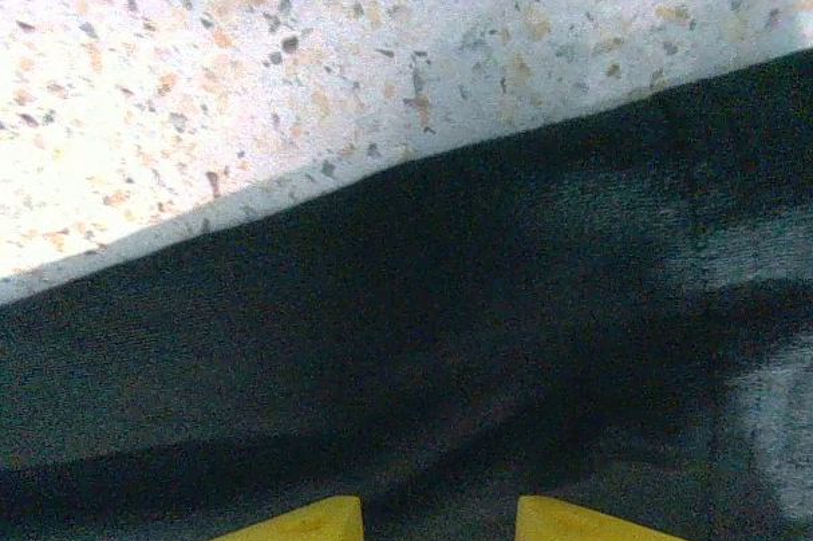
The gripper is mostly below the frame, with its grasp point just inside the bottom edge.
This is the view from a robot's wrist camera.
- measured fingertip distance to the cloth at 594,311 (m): 0.048
